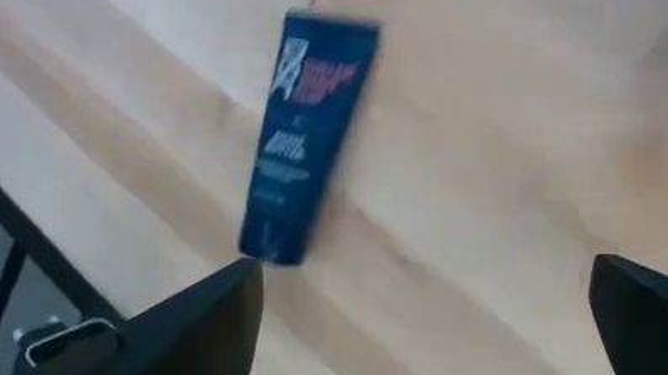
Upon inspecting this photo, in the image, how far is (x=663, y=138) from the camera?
17.2cm

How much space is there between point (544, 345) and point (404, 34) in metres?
0.130

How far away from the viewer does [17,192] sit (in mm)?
341

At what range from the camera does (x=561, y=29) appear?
185 millimetres

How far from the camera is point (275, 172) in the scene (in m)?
0.221

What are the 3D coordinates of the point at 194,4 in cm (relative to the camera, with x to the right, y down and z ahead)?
(-6.4, -8.5, 26.3)

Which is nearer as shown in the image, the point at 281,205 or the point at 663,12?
the point at 663,12

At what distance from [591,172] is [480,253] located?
51 mm

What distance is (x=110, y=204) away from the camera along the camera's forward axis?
0.993 ft

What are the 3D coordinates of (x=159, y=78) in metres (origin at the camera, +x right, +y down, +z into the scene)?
(-0.084, -0.053, 0.278)

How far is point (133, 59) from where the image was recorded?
28.5 cm

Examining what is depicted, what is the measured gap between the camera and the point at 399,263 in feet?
0.731

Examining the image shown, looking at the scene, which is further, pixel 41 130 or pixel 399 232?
pixel 41 130

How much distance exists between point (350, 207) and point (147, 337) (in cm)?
16.1

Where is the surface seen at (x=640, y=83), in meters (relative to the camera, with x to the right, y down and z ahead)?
(0.102, -0.035, 0.174)

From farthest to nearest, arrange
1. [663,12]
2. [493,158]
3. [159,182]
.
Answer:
[159,182]
[493,158]
[663,12]

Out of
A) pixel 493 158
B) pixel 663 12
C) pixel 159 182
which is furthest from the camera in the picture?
pixel 159 182

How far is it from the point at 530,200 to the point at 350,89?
81 mm

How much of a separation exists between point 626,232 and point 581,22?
0.074 m

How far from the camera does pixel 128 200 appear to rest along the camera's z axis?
295 millimetres

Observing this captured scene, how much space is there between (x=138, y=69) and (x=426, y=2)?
0.153m

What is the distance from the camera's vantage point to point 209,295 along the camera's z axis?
0.088 meters
